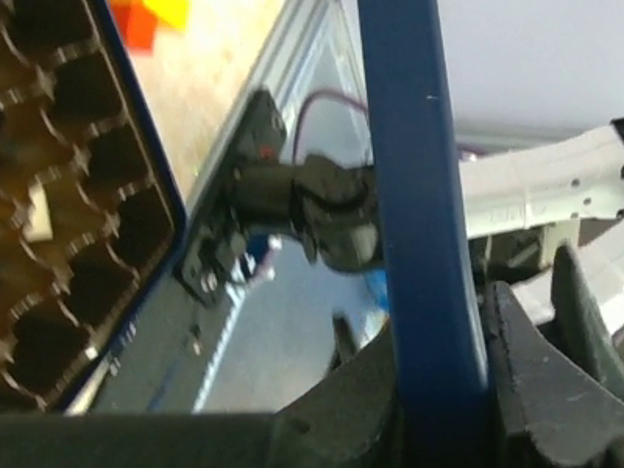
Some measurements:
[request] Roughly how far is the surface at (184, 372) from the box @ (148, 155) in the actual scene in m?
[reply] 0.221 metres
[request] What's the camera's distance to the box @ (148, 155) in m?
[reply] 0.410 metres
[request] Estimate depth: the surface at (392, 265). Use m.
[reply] 0.092 metres
